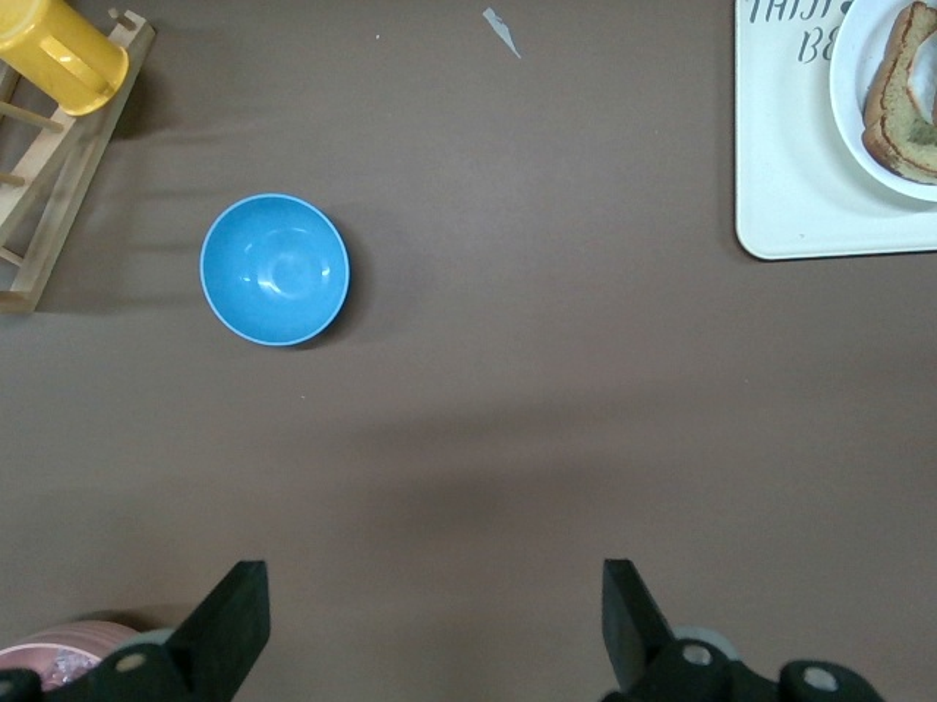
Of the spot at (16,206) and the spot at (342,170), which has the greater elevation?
It's the spot at (16,206).

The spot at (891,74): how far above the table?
It's 2.8 centimetres up.

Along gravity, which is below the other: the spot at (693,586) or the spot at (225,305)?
It's the spot at (693,586).

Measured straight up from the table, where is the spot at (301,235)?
Its height is 1.7 centimetres.

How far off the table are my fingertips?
The drop is 40.1 centimetres.

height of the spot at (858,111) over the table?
It's 1.6 centimetres up.

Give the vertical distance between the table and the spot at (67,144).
Its height is 3.4 centimetres.

